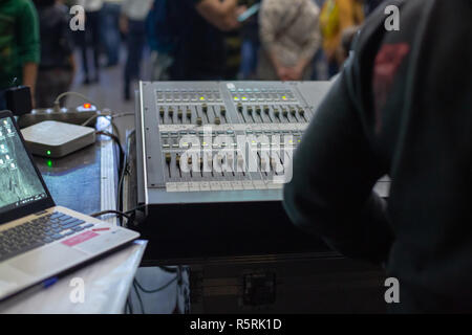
**Give the depth of the small white box device seen at [57, 138] relative to the camera.
[A] 1.5 metres [B] 7.6 metres [C] 4.4 metres [D] 2.6 metres**
D

**How far does the camera sit from the red graphic on jacket seen at [386, 75]?
[A] 2.5 metres [B] 1.6 metres**
B

**Looking at this photo, what's the depth of the spot at [29, 209]?
[A] 2.1 metres [B] 9.6 metres [C] 1.0 metres [D] 4.5 metres**
A

**I want to know how far the spot at [20, 61] is from the camera.
[A] 5.4 metres [B] 3.7 metres**
B

**depth check: the spot at [71, 182] beyond the spot at [364, 186]?
[A] Yes [B] No**
A

**I'd like to know the distance between the small white box device seen at [57, 138] and the red graphic on jacket seen at [386, 75].
[A] 2.3 metres [B] 1.3 metres [C] 0.4 metres [D] 0.7 metres**
B

**How far does the spot at [364, 186] sit from the spot at [29, 209]?
[A] 0.9 metres [B] 1.4 metres**
A

**Any idea how far the spot at [71, 182] is from the spot at [20, 61]?
[A] 1.5 metres [B] 12.4 metres [C] 6.1 metres [D] 3.0 metres**
A

